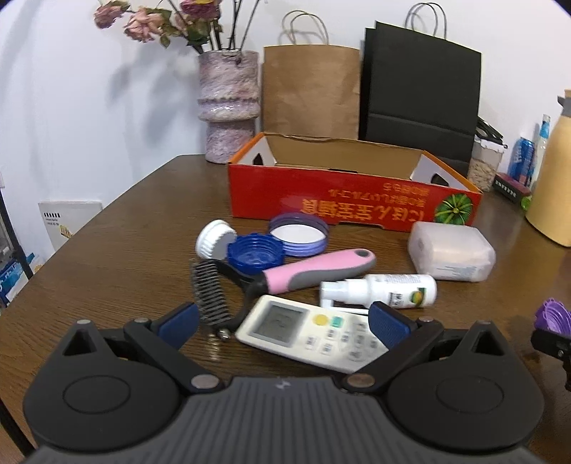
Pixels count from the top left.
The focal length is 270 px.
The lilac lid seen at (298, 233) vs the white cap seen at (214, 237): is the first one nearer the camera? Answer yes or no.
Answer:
No.
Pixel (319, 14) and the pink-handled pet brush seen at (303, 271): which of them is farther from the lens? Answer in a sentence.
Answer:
Between pixel (319, 14) and the pink-handled pet brush seen at (303, 271), the one lying at greater depth is pixel (319, 14).
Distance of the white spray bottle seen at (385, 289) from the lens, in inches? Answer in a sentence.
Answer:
The white spray bottle seen at (385, 289) has a depth from the camera of 7.7 in.
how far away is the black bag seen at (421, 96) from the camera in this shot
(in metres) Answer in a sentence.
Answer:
From the lens, the black bag seen at (421, 96) is about 0.430 m away.
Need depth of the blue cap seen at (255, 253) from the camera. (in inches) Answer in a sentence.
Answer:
The camera is separated from the blue cap seen at (255, 253) by 9.5 in.
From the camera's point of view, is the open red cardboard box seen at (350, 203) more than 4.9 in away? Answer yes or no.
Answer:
Yes.
